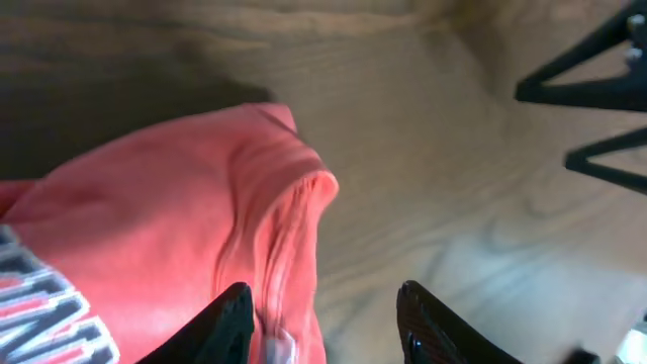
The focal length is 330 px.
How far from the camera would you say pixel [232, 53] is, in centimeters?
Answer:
The distance from the camera to pixel [232, 53] is 19.3 cm.
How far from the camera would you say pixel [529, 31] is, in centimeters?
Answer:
The distance from the camera to pixel [529, 31] is 36.2 cm.
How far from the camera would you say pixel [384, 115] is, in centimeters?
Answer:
The distance from the camera to pixel [384, 115] is 25.2 cm.
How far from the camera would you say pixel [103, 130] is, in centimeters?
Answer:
The distance from the camera to pixel [103, 130] is 16.0 cm.
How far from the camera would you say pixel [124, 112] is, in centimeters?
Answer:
The distance from the camera to pixel [124, 112] is 16.5 cm.
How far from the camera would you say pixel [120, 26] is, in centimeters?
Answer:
The distance from the camera to pixel [120, 26] is 16.5 cm.
